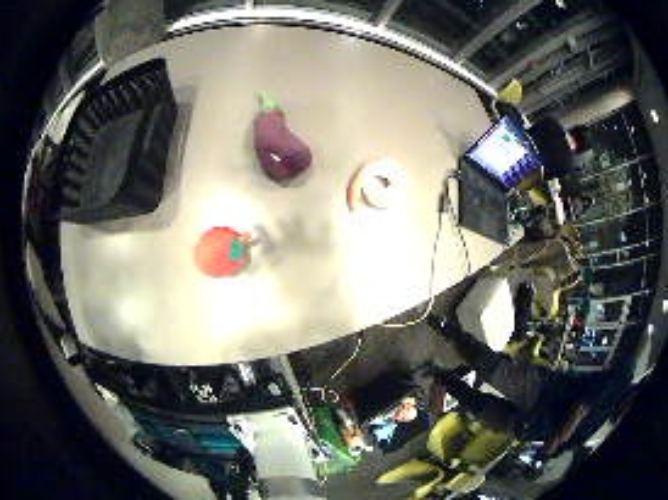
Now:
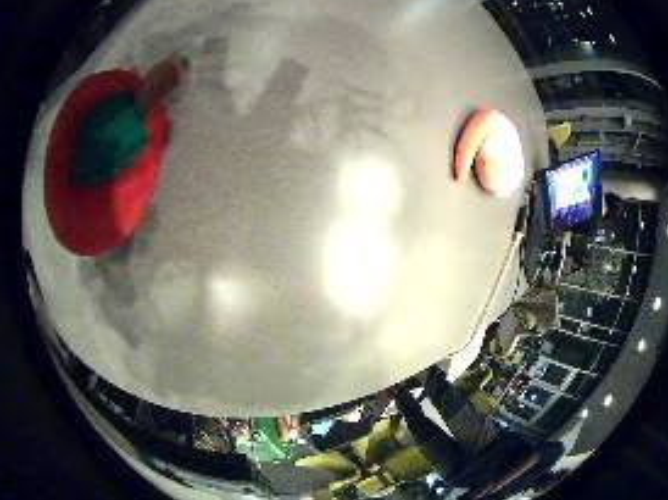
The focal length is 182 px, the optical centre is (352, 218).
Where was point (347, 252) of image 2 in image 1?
[309, 256]
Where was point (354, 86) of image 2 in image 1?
[293, 198]
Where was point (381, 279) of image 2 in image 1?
[328, 263]
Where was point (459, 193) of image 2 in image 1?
[361, 216]
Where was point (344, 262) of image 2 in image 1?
[310, 259]
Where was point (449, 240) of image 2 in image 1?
[362, 239]
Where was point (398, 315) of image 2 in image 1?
[345, 279]
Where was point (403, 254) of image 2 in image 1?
[335, 251]
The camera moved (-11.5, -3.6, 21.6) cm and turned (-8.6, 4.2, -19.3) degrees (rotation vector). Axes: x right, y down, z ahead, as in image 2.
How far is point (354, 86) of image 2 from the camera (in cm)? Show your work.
In image 1: (293, 198)
Lens distortion: too large to triangulate
Estimated depth ~ 11.2 cm
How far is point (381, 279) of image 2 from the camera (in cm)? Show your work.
In image 1: (328, 263)
Lens distortion: small
Corrected for the turn = (328, 263) rotated by (8.6, -4.2, 19.3) degrees = (306, 223)
Parallax in x = 306 - 381 = -75 px
Pixels from centre = 306 - 352 = -46 px
Depth = (focal length * move right - pixels from centre * move ahead) / parallax = (182 * (-11.5) - (-46) * 21.6) / (-75) = (-2093 - (-993.6)) / (-75) = -1099.4 / (-75) = 14.7 cm
